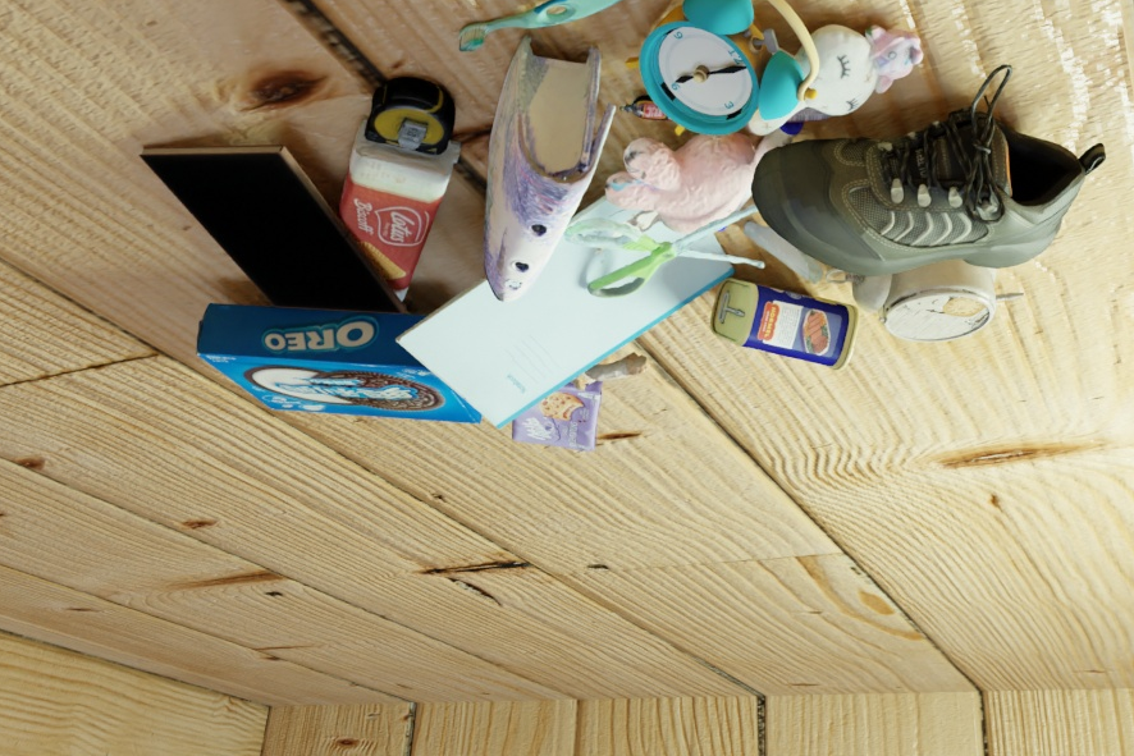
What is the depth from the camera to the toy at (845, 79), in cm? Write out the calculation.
Edges: (762, 76), (921, 62)
Actual size parallel to the image plane ≈ 10.4 cm
Apparent size = √((921 - 762)² + (76 - 62)²) = 160 px
Focal length ≈ 1170 px
Depth = focal length · actual size / apparent size = 1170 · 10.4 / 160 = 76.0 cm
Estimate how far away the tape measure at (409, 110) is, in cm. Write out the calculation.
Edges: (371, 103), (454, 124)
Actual size parallel to the image plane ≈ 6.1 cm
Apparent size = √((454 - 371)² + (124 - 103)²) = 86 px
Depth = focal length · actual size / apparent size = 1170 · 6.1 / 86 = 83.0 cm
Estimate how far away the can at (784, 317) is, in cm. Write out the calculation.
Edges: (715, 307), (853, 339)
Actual size parallel to the image plane ≈ 12.2 cm
Apparent size = √((853 - 715)² + (339 - 307)²) = 142 px
Depth = focal length · actual size / apparent size = 1170 · 12.2 / 142 = 100.5 cm
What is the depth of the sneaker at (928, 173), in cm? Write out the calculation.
Edges: (805, 253), (1103, 146)
Actual size parallel to the image plane ≈ 21.5 cm
Apparent size = √((1103 - 805)² + (253 - 146)²) = 317 px
Depth = focal length · actual size / apparent size = 1170 · 21.5 / 317 = 79.4 cm
